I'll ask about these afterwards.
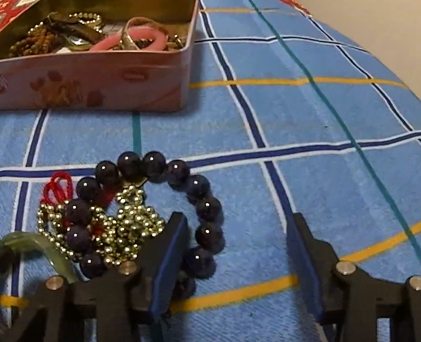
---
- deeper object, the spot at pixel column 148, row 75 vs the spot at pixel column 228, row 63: spot at pixel column 228, row 63
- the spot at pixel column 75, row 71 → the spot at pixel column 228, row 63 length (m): 0.133
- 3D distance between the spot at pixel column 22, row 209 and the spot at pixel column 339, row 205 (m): 0.190
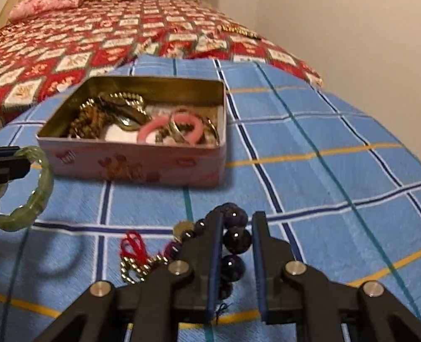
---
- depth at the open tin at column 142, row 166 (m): 0.229
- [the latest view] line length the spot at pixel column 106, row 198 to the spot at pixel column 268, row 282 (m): 0.192
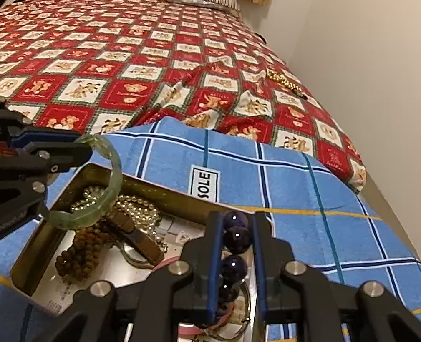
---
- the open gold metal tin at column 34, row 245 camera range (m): 0.170
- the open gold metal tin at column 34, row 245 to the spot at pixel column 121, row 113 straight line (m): 0.273
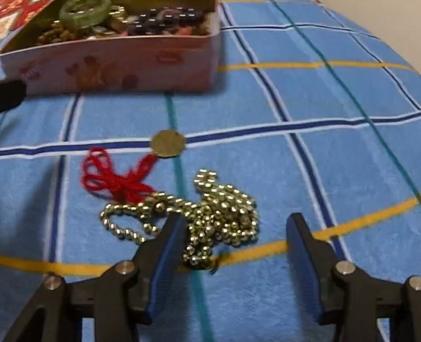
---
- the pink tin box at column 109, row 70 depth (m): 0.170
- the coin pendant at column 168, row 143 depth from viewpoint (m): 0.160
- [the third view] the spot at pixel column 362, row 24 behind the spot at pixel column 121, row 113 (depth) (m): 0.865
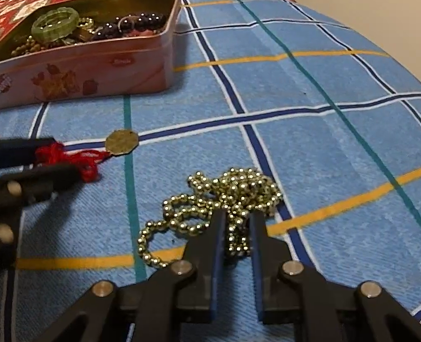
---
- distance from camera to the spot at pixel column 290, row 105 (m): 0.179
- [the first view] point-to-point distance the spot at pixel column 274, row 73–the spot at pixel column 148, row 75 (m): 0.118
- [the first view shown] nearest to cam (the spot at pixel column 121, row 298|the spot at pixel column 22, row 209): spot at pixel column 121, row 298
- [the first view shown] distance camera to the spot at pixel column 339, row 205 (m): 0.140
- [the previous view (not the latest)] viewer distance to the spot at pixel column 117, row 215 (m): 0.132
